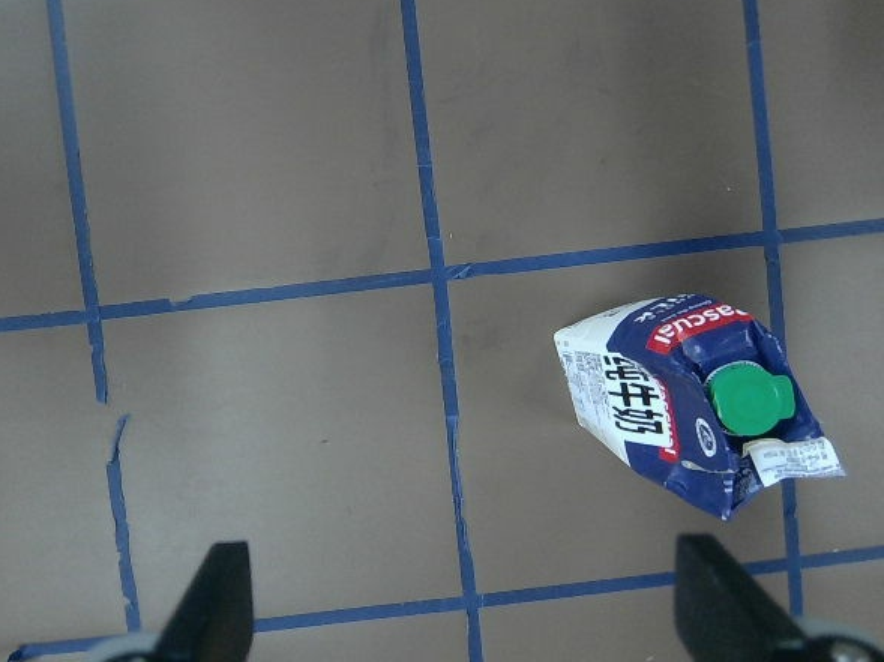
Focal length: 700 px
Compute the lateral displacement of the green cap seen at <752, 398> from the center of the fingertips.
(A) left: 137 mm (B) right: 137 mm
B
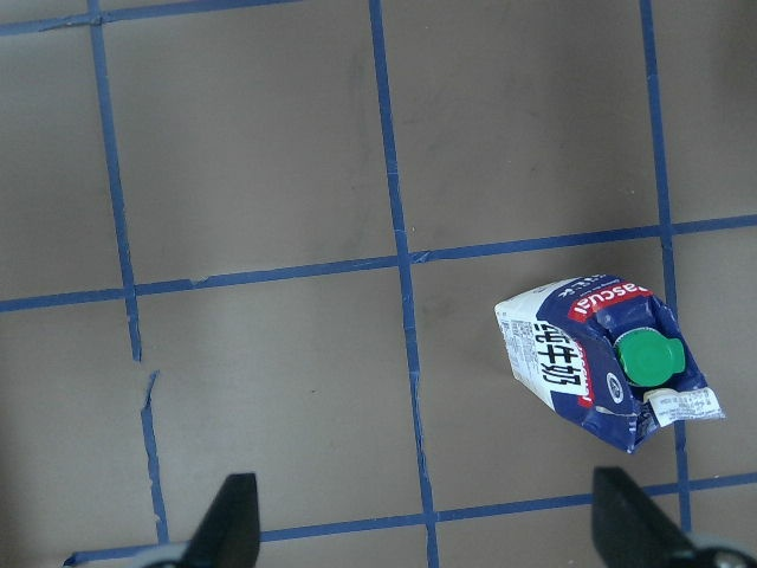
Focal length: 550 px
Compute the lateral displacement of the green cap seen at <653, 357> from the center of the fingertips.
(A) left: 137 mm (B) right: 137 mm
B
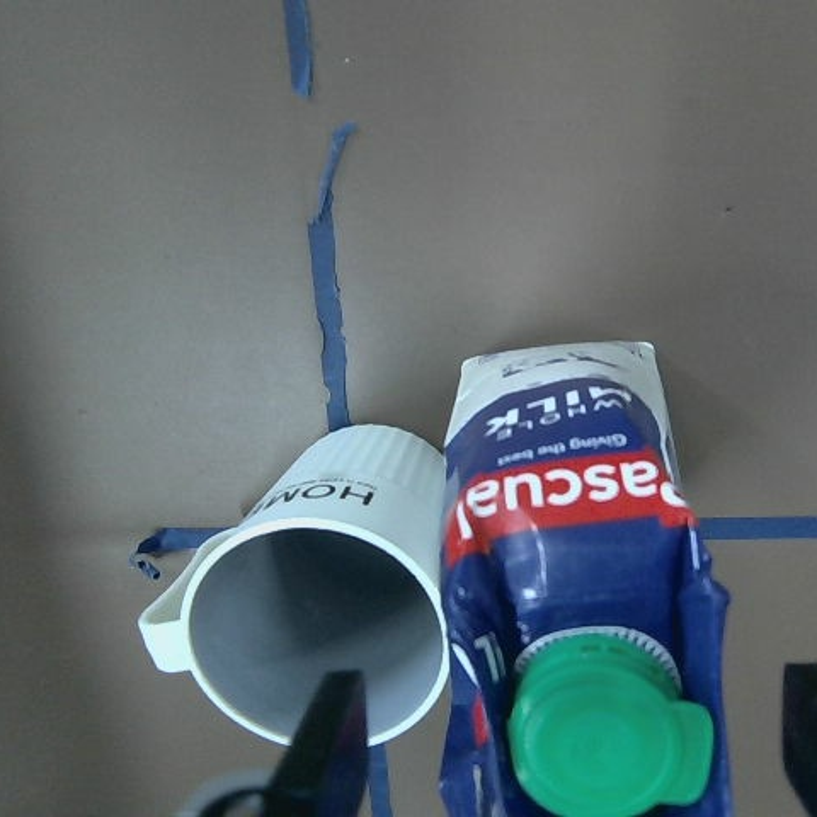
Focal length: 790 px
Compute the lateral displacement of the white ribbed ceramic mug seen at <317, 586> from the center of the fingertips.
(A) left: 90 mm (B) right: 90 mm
A
